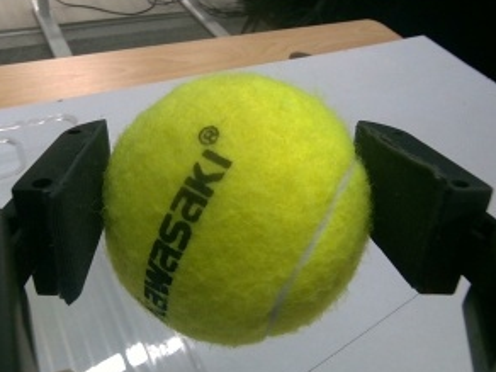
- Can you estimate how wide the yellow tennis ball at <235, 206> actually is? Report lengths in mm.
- 55 mm
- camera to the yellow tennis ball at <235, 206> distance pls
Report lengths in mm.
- 61 mm
